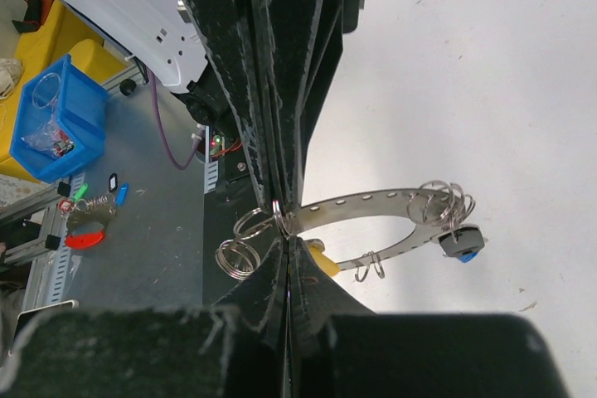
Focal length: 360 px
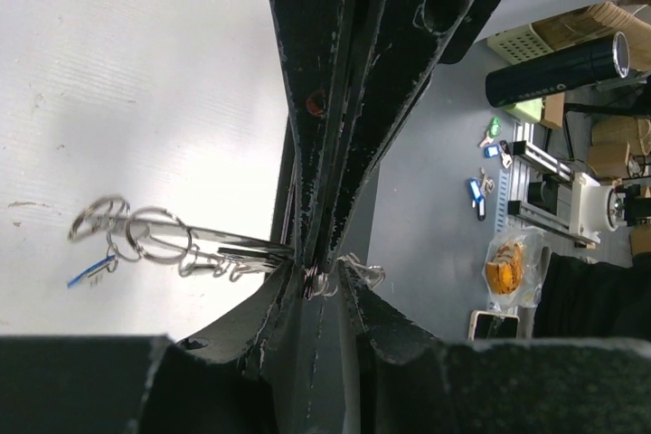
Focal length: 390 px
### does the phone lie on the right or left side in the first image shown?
left

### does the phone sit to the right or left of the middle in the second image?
right

